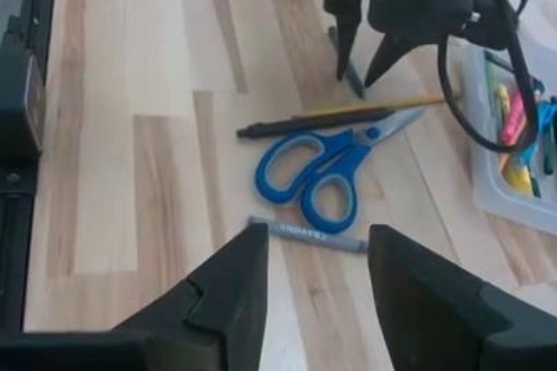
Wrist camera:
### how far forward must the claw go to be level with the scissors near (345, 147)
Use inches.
Along where the gripper points, the separation between its tips and the scissors near (345, 147) is 8.9 in.

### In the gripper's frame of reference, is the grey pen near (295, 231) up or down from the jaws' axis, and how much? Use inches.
The TCP, moving up or down in the end effector's frame to center on the grey pen near (295, 231), needs to go 3.4 in down.

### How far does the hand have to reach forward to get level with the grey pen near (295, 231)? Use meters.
The forward offset of the grey pen near (295, 231) from the gripper's fingertips along the gripper's axis is 0.160 m.

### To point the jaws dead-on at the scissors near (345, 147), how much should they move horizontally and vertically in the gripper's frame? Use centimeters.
In the end effector's frame, pointing the fingers straight at the scissors near (345, 147) calls for a shift of 4.0 cm right and 5.2 cm down.

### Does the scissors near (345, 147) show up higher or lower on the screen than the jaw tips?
The scissors near (345, 147) is higher in the picture.

